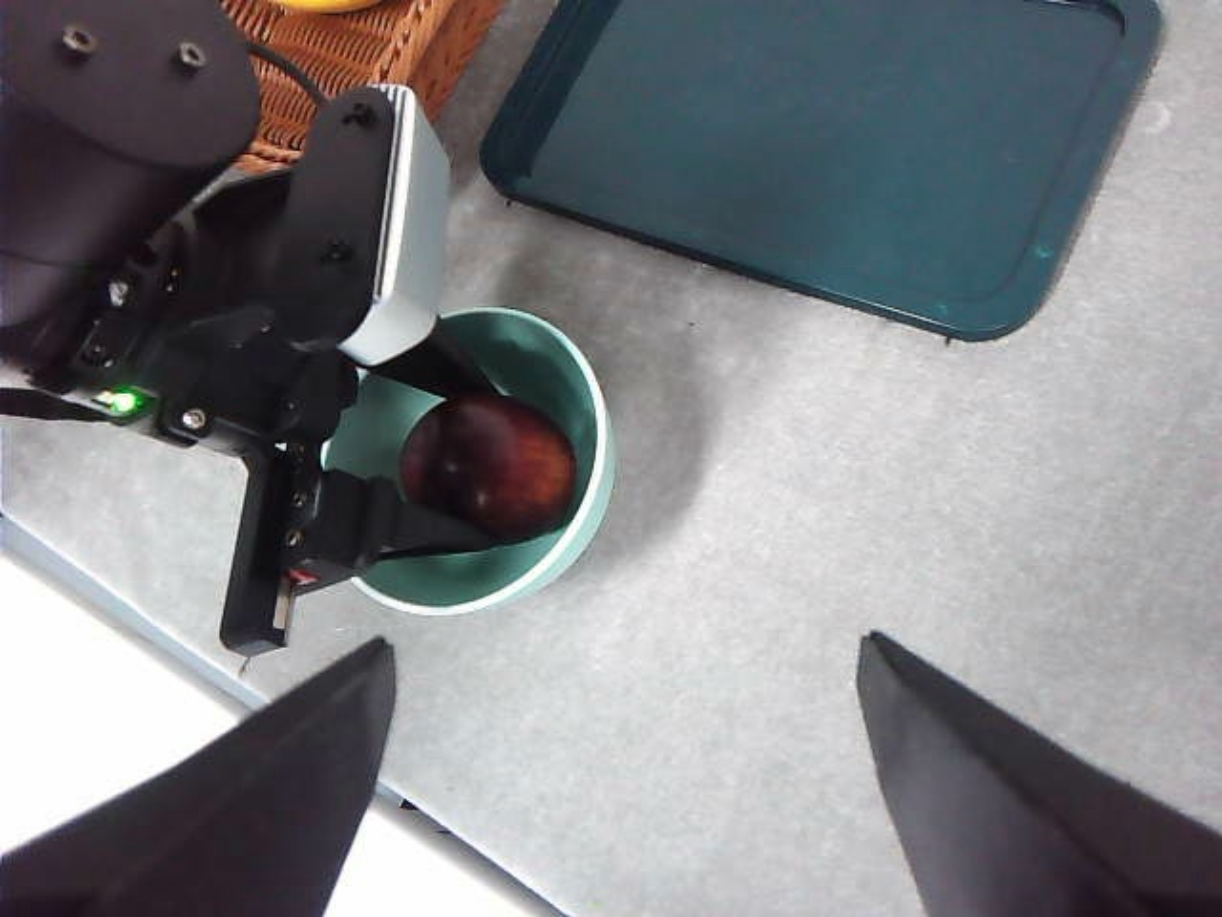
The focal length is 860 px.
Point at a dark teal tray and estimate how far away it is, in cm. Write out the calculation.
Location: (888, 157)
Opposite edges: (485, 170), (1100, 170)
Span in pixels = 1100 - 485 = 615 px
Physical span ~ 26.8 cm
Distance = focal length * physical span / span in pixels = 860 * 26.8 / 615 = 37.5 cm
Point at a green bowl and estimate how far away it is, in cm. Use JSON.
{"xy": [524, 354], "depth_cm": 34.5}
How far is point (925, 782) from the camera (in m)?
0.100
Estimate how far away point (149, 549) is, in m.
0.424
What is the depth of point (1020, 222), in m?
0.335
